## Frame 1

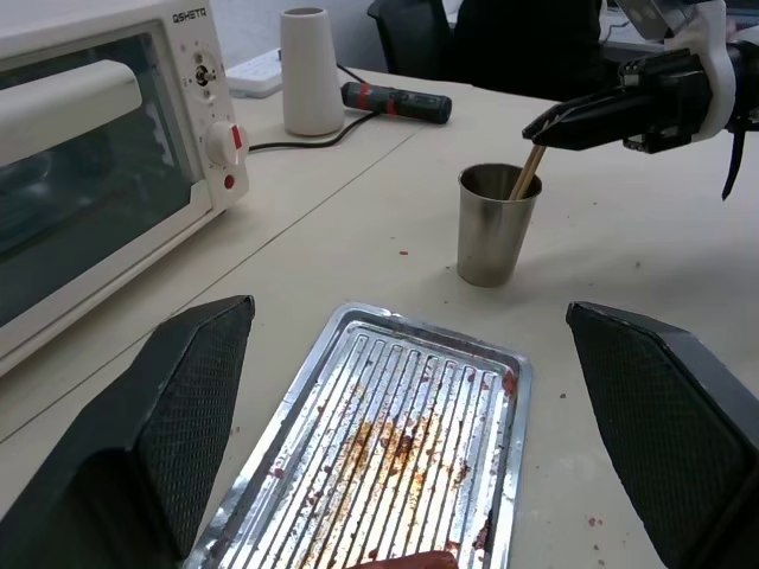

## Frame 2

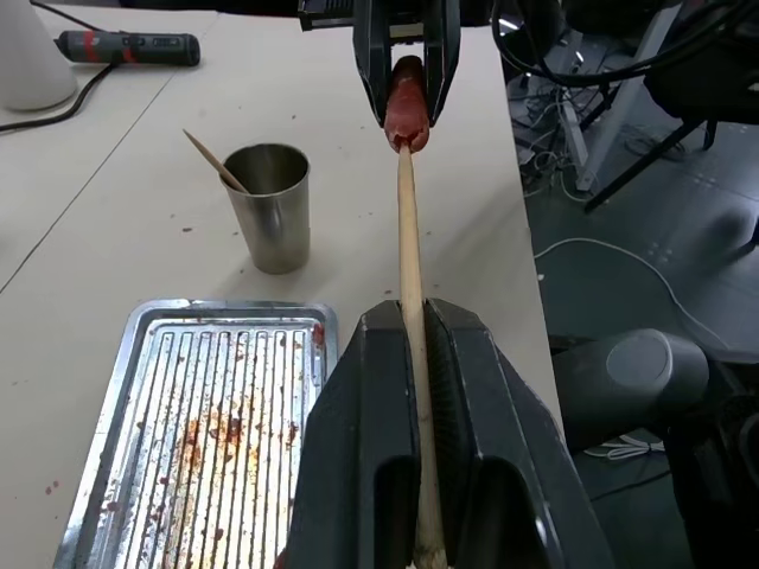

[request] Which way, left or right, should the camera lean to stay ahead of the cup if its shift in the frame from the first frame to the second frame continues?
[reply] Left.
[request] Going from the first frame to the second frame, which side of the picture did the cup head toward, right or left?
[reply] Left.
